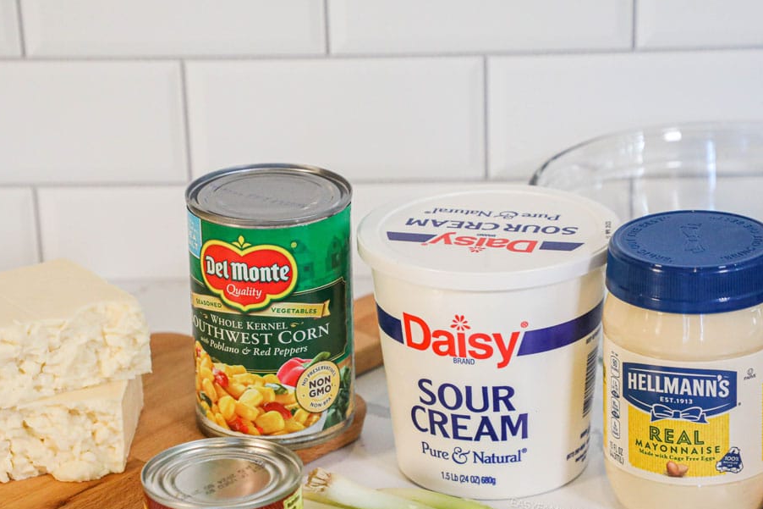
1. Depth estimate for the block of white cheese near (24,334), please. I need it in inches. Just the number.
31.9
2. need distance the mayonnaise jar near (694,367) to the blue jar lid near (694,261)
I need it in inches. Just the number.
1.8
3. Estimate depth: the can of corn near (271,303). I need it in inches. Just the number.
32.3
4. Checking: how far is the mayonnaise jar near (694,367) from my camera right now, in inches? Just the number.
30.1
